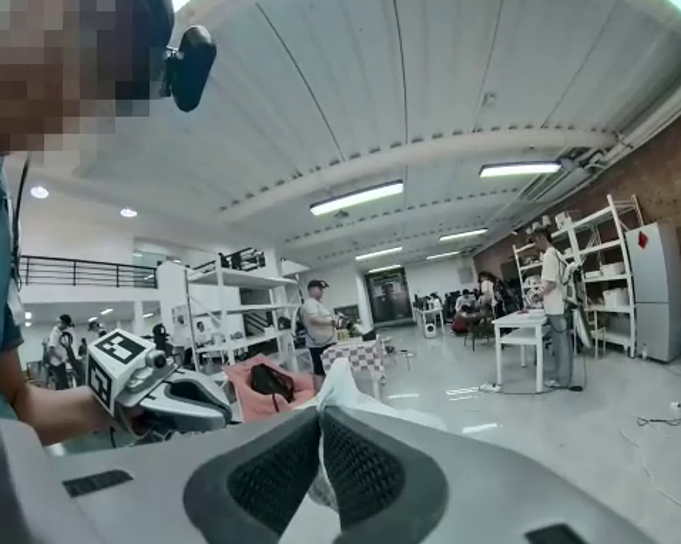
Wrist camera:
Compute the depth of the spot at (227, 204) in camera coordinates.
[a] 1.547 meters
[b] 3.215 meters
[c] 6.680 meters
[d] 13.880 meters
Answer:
[b] 3.215 meters
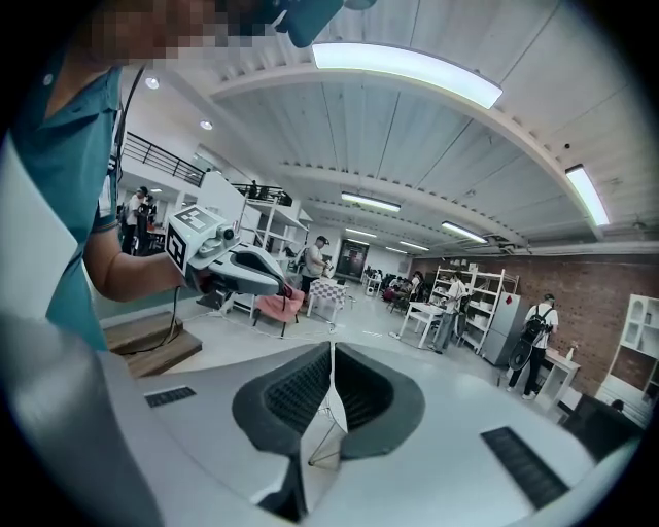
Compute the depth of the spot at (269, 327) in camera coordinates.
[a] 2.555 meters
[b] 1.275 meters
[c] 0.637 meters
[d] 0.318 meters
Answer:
[a] 2.555 meters
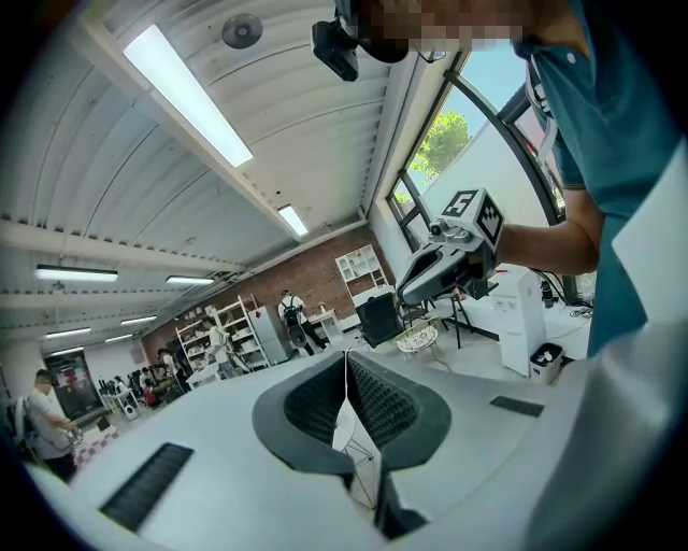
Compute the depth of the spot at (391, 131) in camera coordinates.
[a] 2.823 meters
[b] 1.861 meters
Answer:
[b] 1.861 meters
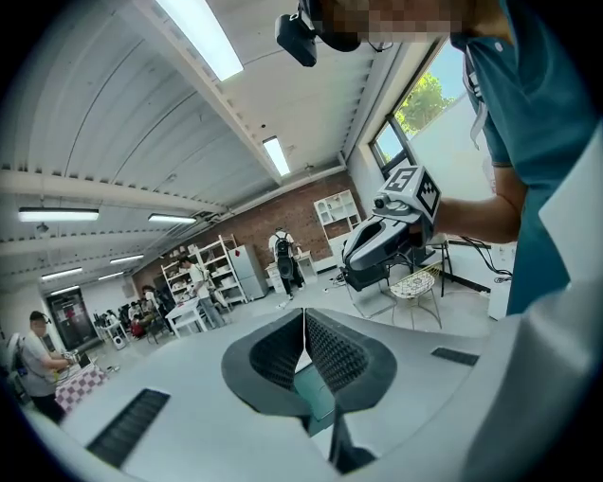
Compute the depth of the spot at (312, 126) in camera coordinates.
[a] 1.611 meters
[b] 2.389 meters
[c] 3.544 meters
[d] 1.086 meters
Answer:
[b] 2.389 meters
